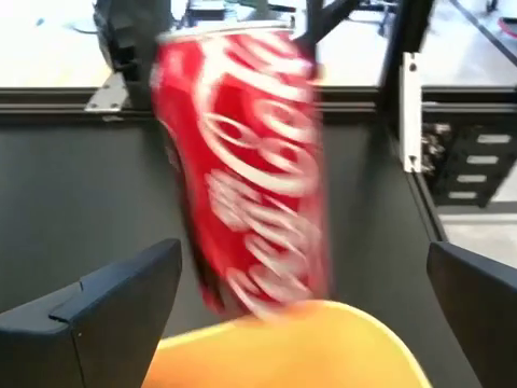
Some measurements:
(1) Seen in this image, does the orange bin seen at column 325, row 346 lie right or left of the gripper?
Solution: Right
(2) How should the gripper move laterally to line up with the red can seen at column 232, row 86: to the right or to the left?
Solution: Left
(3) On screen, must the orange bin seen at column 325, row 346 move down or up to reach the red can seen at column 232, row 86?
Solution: Up
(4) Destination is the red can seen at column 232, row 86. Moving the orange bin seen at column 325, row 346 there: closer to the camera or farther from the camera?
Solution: Closer
